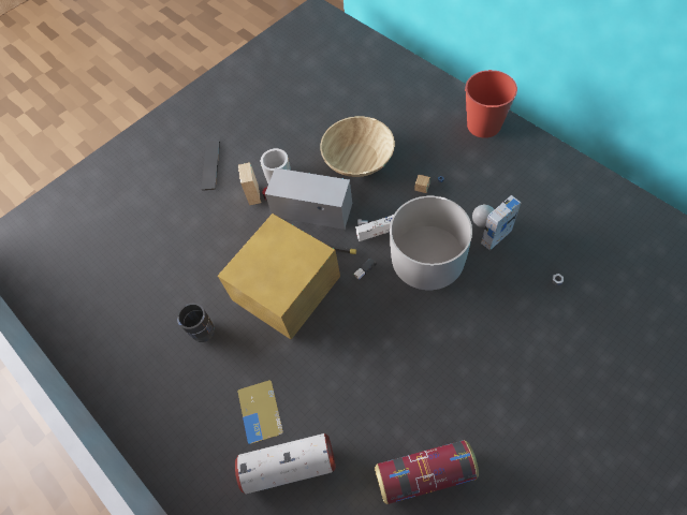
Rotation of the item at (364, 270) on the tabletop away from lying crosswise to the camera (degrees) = 44
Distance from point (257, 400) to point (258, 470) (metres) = 0.123
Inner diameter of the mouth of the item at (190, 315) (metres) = 0.038
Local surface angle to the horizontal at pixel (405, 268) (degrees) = 89
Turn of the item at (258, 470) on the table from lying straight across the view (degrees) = 13
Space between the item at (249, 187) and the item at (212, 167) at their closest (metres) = 0.060
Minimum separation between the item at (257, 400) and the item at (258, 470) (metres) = 0.025
